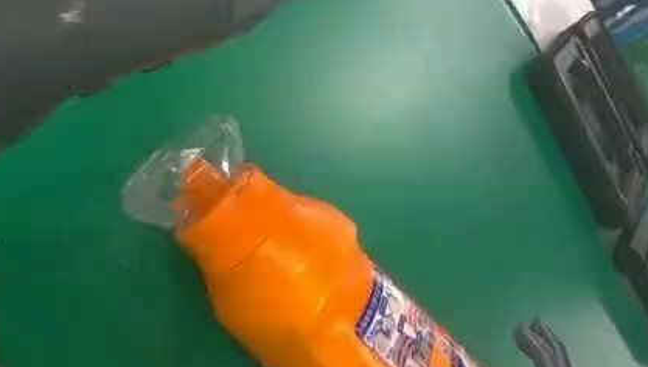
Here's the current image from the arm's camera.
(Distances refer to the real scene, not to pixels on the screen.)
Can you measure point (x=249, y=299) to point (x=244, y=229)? I get 3.1 centimeters.
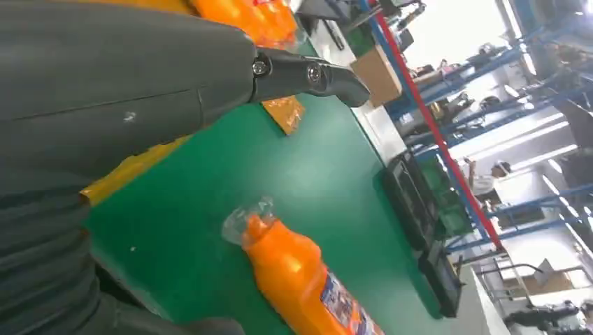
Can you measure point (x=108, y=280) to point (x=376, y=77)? I get 107.3 centimeters.
